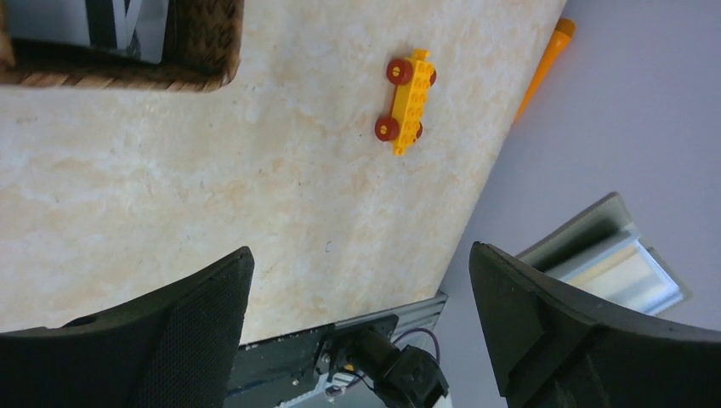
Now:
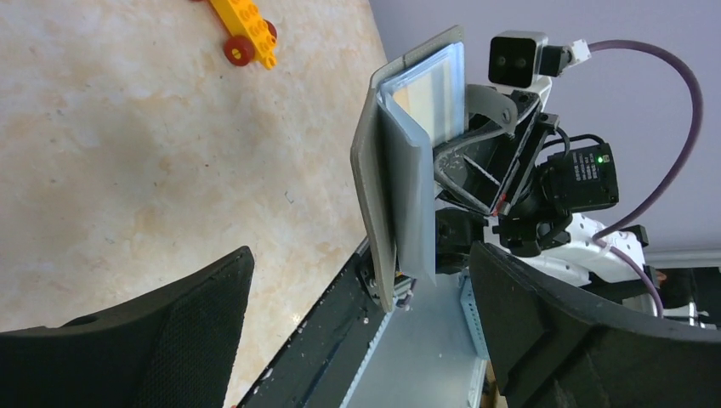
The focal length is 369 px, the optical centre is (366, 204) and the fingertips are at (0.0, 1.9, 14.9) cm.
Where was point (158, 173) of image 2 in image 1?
[268, 166]
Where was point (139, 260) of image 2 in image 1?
[205, 211]
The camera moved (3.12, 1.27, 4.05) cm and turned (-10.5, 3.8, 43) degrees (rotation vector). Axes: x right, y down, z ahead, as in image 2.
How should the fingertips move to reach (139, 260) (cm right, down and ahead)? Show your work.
In image 1: (205, 211)
Lens distortion: small
Without the rotation = (205, 211) rotated by (10.5, -3.8, -43) degrees = (205, 267)
Parallax in x = 205 - 139 = 66 px
Pixels from centre = 205 - 366 = -161 px
Depth = (focal length · move right - pixels from centre · move ahead) / parallax = (369 · 3.12 - (-161) · 4.05) / 66 = (1151.28 - (-652.05)) / 66 = 1803.33 / 66 = 27.3 cm
Right of the camera ≈ -17.0 cm
Down from the camera ≈ 4.2 cm
From the fingertips = (right, down, depth) - fingertips = (-17.0, 4.2, 27.3) - (0.0, 1.9, 14.9) = (-17.0, 2.3, 12.4) cm
Between the fingers? no
